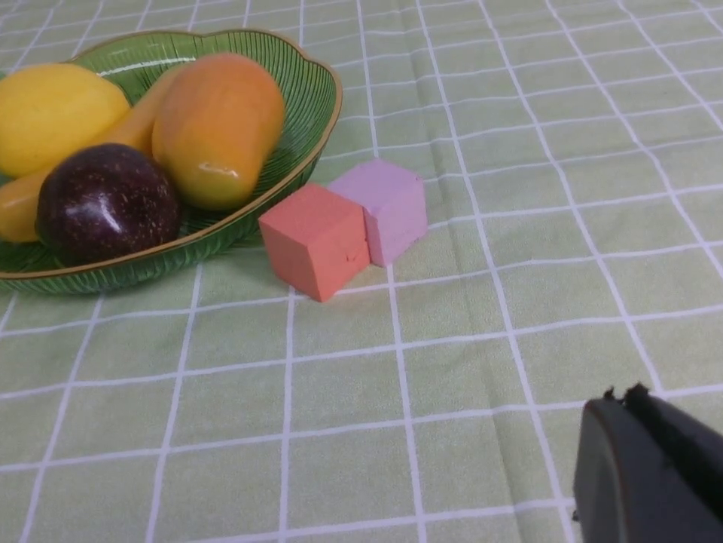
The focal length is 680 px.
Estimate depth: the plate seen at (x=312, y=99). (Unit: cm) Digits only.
42
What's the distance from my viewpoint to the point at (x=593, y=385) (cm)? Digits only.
26
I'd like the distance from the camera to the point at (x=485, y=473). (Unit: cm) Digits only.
24
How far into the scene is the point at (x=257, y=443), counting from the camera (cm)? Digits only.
26
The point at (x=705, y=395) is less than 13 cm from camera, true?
No.
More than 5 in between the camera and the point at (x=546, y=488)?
Yes.
